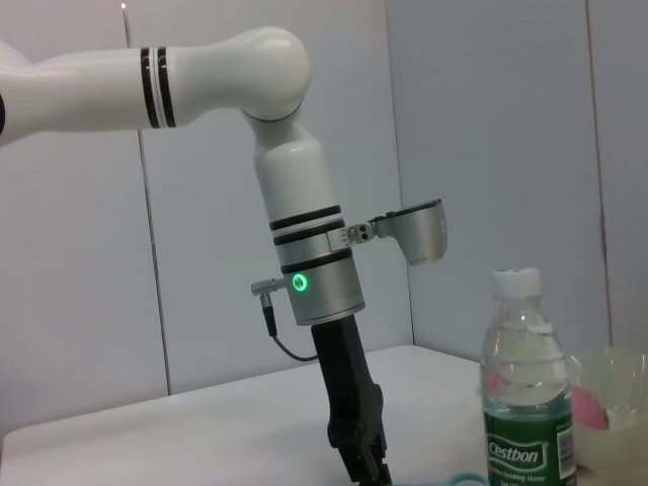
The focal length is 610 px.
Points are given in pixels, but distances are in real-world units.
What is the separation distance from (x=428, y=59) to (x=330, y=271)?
0.544m

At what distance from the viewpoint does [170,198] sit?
0.845 m

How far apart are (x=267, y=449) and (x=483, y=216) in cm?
41.5

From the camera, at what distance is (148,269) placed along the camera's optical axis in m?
0.839

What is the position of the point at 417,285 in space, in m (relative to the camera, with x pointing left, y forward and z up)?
(-0.139, 0.984, -0.065)

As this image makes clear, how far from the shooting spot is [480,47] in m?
0.788

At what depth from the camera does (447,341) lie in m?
0.933

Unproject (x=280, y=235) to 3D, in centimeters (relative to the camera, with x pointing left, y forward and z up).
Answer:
(3.7, 45.4, 0.7)

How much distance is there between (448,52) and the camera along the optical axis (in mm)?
846

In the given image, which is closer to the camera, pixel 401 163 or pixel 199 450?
pixel 199 450

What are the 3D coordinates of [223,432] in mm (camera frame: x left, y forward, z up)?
(118, 675, -206)

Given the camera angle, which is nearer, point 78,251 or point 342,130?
point 78,251

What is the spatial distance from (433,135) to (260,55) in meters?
0.523

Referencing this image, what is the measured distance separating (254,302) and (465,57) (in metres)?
0.449

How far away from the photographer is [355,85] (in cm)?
95.4

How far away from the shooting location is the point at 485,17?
30.38 inches

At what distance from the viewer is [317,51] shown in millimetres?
924

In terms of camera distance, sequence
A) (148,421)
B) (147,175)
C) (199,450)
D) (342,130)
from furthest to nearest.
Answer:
(342,130), (147,175), (148,421), (199,450)

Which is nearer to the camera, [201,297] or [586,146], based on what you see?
[586,146]

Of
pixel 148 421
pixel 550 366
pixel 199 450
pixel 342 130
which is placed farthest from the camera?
pixel 342 130

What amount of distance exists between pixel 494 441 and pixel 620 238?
1.028 feet

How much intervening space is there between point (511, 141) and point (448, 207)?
0.159m

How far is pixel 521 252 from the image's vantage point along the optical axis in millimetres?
766
